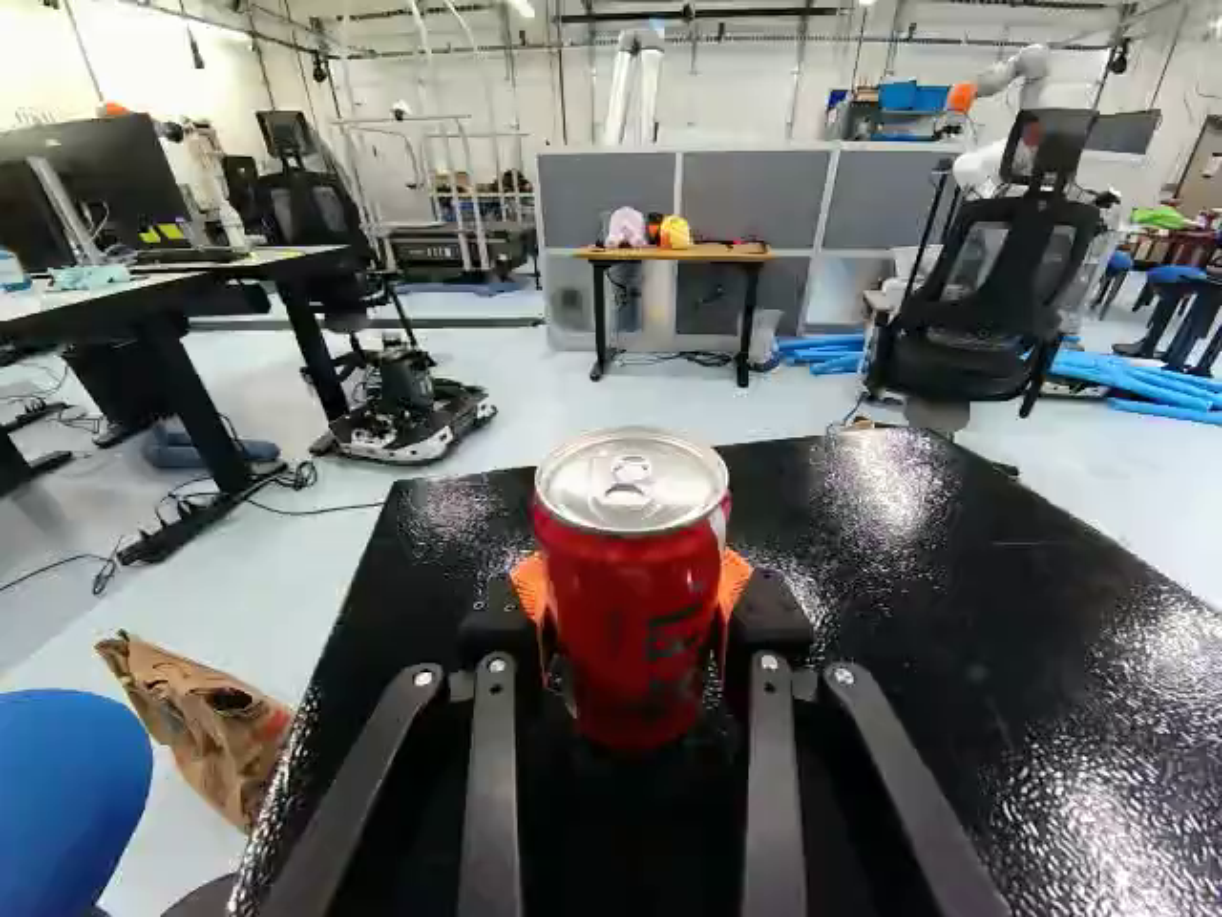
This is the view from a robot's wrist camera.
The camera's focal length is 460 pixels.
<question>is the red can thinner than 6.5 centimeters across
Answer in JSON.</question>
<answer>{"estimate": true}</answer>
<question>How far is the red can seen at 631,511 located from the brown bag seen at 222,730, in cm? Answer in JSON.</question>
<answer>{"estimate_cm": 95.9}</answer>
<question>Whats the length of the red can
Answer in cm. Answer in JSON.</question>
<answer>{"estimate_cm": 11.5}</answer>
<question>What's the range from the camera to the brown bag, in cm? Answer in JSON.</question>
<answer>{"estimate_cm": 70.8}</answer>
